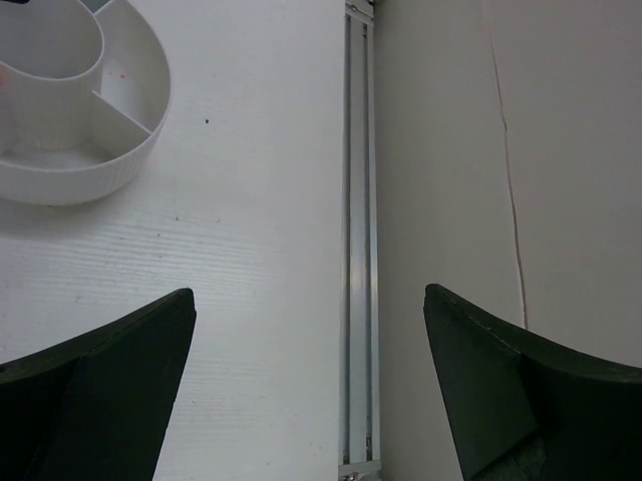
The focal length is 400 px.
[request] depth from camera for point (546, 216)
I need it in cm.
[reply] approximately 35.2 centimeters
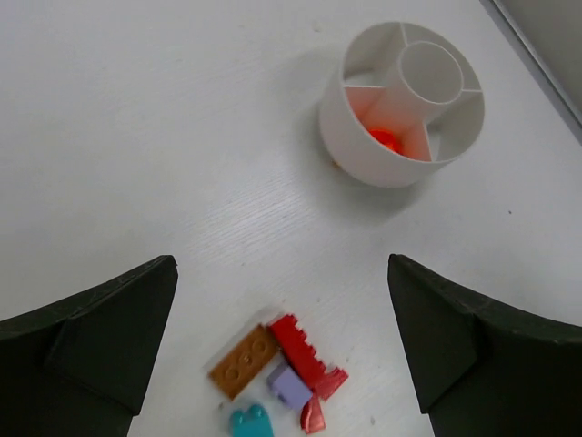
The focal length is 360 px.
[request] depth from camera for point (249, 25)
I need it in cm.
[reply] approximately 41.7 centimeters
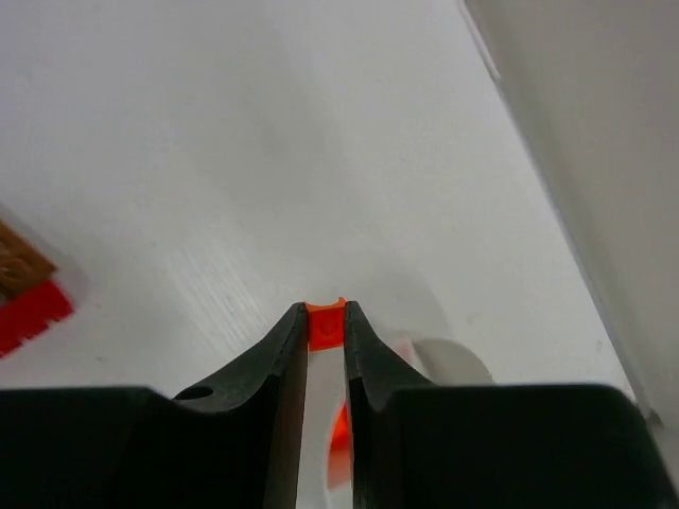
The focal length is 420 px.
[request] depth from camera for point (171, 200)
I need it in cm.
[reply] approximately 29.8 centimeters
